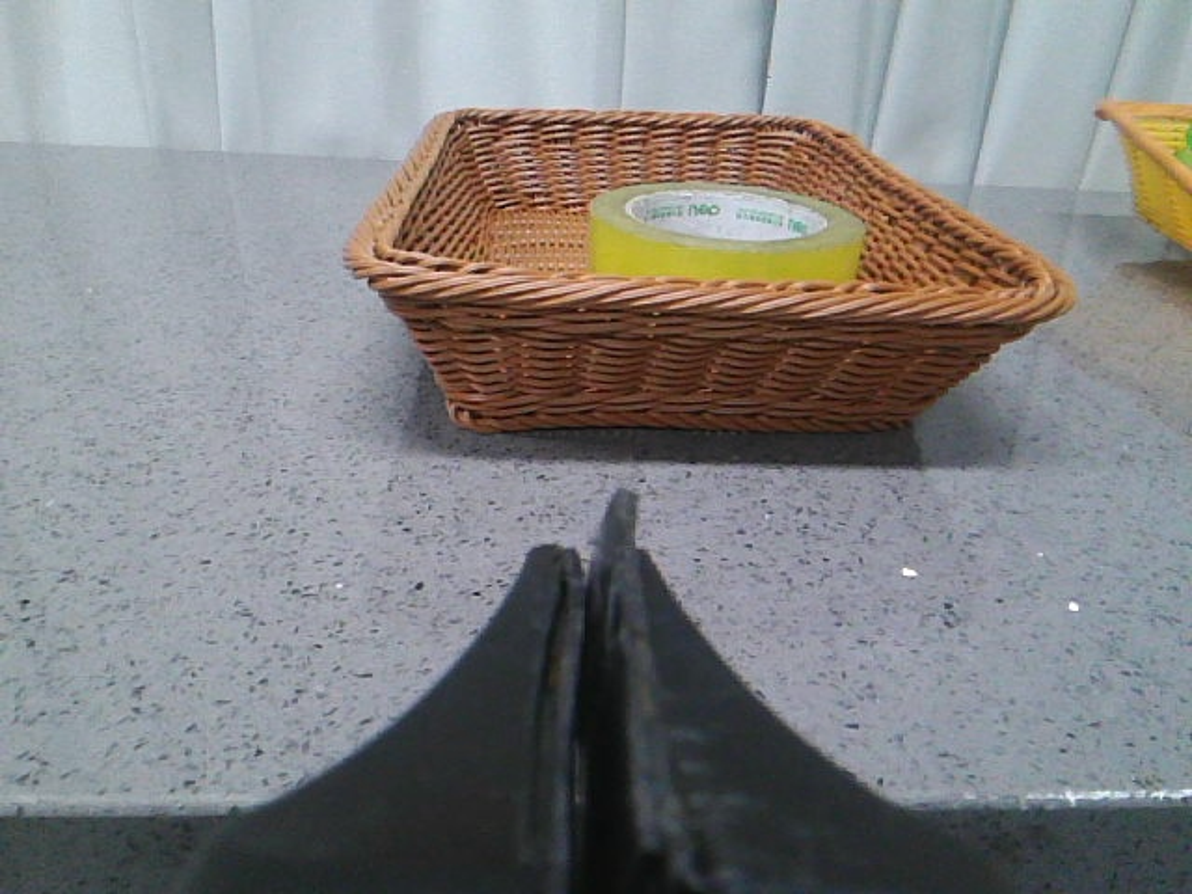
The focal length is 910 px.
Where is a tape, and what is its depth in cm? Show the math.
Position in the image: (788, 246)
Opposite edges: (591, 227), (863, 235)
Apparent span = sqrt((863 - 591)^2 + (235 - 227)^2) = 272 px
Physical span: about 10.3 cm
Depth = focal length * physical span / apparent span = 910 * 10.3 / 272 = 34.5 cm
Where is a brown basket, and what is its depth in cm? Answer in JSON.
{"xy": [470, 246], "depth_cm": 45.8}
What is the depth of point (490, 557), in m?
0.26
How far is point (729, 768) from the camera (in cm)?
6.9
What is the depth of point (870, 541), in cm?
27.6
